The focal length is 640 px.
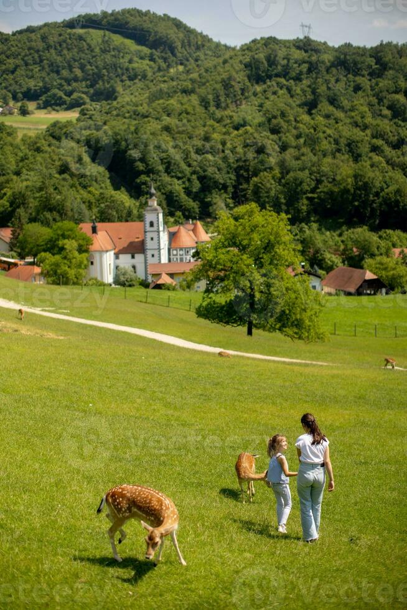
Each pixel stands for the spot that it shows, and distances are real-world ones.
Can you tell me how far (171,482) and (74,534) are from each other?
350 centimetres

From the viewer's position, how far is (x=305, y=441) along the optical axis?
10.3 m

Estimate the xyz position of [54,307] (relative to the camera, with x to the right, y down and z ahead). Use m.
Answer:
(-10.56, 0.15, 45.53)

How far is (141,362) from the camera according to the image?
2562 cm

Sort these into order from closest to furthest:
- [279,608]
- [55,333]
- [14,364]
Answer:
1. [279,608]
2. [14,364]
3. [55,333]

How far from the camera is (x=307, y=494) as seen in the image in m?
10.4

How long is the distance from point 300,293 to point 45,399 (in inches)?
1079

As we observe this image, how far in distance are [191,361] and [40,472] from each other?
1578cm

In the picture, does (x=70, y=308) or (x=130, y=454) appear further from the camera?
(x=70, y=308)

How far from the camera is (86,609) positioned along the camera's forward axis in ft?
27.3

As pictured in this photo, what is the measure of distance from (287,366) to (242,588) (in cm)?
2195

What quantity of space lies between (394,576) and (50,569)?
16.5ft

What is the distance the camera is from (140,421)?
17.7m

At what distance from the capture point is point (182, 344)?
122ft

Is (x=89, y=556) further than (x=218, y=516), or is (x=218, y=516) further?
(x=218, y=516)

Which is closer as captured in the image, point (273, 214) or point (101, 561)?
point (101, 561)

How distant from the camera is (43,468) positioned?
42.1 feet

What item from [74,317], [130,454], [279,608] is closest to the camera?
[279,608]

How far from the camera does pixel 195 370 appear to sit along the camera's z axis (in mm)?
25391

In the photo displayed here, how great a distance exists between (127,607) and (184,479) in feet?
17.5

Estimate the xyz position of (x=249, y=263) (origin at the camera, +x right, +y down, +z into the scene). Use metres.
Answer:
(3.10, -2.80, 43.47)

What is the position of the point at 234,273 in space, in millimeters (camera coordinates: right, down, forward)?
(2143, -2143, 43812)

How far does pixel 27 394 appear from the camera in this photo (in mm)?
18406
